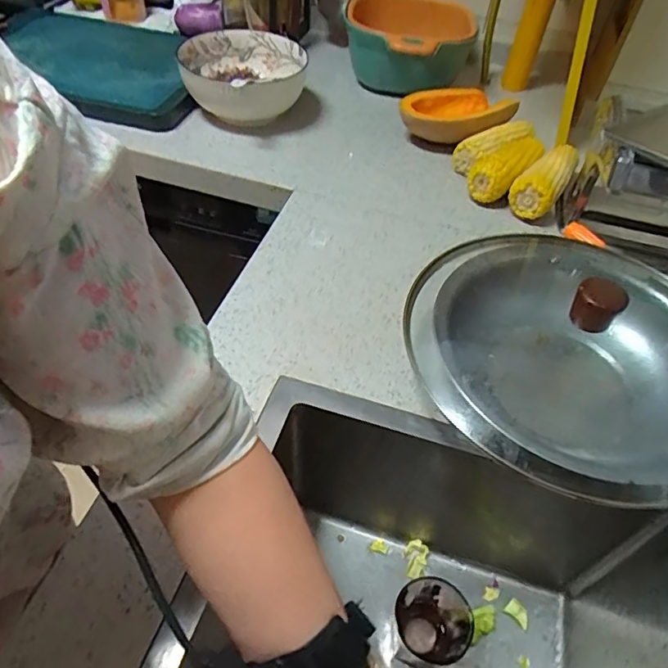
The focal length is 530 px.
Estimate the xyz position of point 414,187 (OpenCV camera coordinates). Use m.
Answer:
(0.126, -0.230, 0.831)

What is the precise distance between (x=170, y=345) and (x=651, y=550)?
1.598 ft

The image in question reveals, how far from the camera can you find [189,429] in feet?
0.95

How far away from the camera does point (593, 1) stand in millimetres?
985

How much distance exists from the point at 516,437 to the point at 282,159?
58.6 centimetres

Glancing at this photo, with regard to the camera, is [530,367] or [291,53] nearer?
[530,367]

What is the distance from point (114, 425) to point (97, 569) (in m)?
0.21

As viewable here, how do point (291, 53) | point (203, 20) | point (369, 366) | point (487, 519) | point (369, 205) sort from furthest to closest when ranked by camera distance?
point (203, 20)
point (291, 53)
point (369, 205)
point (487, 519)
point (369, 366)

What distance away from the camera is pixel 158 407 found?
27.0 cm

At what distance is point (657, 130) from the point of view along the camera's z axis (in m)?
0.68

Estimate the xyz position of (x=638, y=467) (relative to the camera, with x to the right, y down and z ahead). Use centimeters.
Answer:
(25.5, 11.1, 44.4)

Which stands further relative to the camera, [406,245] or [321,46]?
[321,46]

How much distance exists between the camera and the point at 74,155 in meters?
0.21

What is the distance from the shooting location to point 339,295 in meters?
0.63

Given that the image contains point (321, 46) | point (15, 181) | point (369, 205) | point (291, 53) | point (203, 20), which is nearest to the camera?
point (15, 181)

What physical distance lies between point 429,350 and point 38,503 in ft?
1.47

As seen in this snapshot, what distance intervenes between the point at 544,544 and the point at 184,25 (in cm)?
113.3

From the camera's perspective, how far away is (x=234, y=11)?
1117mm

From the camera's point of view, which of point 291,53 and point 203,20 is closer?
point 291,53

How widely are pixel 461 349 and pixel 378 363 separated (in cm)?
10.0

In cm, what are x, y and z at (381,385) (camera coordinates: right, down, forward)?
(4.9, 5.2, 53.8)

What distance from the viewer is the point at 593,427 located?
530mm

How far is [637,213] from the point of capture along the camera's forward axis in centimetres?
78.1
